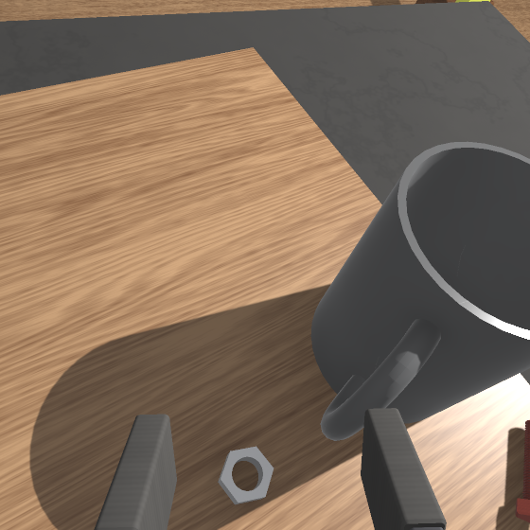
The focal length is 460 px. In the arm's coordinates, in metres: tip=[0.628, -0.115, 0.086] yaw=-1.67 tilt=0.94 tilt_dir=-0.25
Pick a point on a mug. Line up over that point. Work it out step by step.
Mug: at (403, 291)
Spot straight below the gripper: (230, 481)
Gap right in the picture ≈ 0.045 m
Gap up in the picture ≈ 0.048 m
Picture right, in the arm's axes = (cos(yaw), sin(yaw)) = (cos(-1.67), sin(-1.67)) = (-0.099, -0.995)
Picture up, in the arm's axes = (-sin(yaw), cos(yaw)) = (0.995, -0.099)
Move = gap right × picture right + gap up × picture up = 0.045 × (-0.099, -0.995) + 0.048 × (0.995, -0.099) = (0.043, -0.050) m
New position = tip + move = (0.628, -0.115) + (0.043, -0.050) = (0.671, -0.165) m
Distance to move = √(0.043² + (-0.050)²) = 0.066 m
Lined up before moving (within 0.02 m)? 0.066 ≥ 0.02, so no
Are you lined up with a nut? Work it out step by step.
Nut: at (262, 475)
Spot straight below the gripper: (230, 481)
Gap right in the picture ≈ 0.013 m
Gap up in the picture ≈ 0.001 m
Picture right, in the arm's axes = (cos(yaw), sin(yaw)) = (cos(-1.67), sin(-1.67)) = (-0.099, -0.995)
Picture up, in the arm's axes = (-sin(yaw), cos(yaw)) = (0.995, -0.099)
Move = gap right × picture right + gap up × picture up = 0.013 × (-0.099, -0.995) + 0.001 × (0.995, -0.099) = (0.000, -0.013) m
New position = tip + move = (0.628, -0.115) + (0.000, -0.013) = (0.628, -0.128) m
Distance to move = √(0.000² + (-0.013)²) = 0.013 m
Lined up (within 0.02 m)? 0.013 < 0.02, so yes
